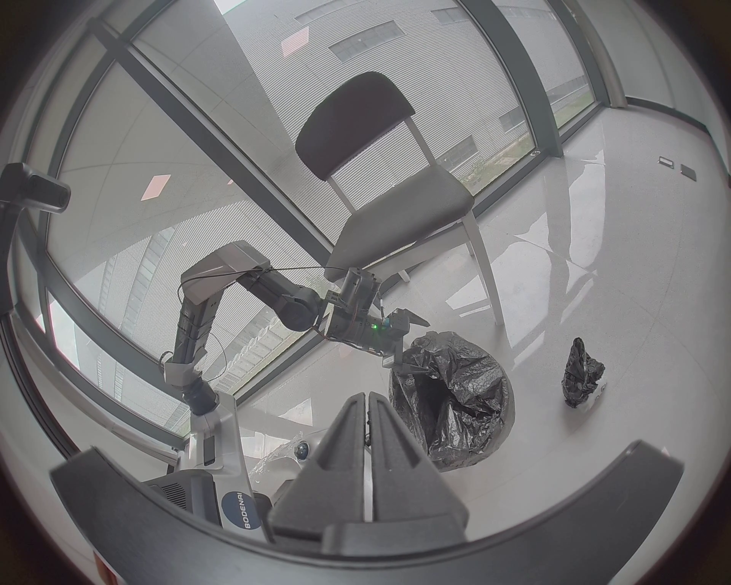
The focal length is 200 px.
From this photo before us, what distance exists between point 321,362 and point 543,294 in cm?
98.1

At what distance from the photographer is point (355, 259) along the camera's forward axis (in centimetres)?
41.2

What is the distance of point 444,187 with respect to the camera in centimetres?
35.6

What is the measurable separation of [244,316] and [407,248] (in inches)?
37.48

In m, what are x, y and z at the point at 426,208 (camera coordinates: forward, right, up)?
(0.347, 0.117, 0.161)

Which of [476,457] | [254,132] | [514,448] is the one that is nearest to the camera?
[476,457]

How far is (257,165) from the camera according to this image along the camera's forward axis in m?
0.657

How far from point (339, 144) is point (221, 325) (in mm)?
1065

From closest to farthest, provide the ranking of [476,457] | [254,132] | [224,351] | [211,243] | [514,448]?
[476,457] < [514,448] < [254,132] < [211,243] < [224,351]

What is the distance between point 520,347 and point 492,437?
0.348 m

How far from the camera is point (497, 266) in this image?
2.199 feet

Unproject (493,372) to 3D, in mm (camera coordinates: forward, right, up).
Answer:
(277, 213, -131)

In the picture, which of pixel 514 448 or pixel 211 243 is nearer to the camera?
pixel 514 448

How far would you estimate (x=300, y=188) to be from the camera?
74.3cm

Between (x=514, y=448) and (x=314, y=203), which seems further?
(x=314, y=203)

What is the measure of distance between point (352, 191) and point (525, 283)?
2.338 feet

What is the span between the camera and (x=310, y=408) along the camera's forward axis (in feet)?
2.631

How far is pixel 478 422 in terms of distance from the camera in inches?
9.83

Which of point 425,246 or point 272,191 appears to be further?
point 272,191

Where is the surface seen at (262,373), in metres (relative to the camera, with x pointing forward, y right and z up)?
(1.139, -0.671, -0.521)

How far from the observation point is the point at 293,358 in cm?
108.1

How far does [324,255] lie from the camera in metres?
0.736

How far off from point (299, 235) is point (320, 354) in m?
0.624
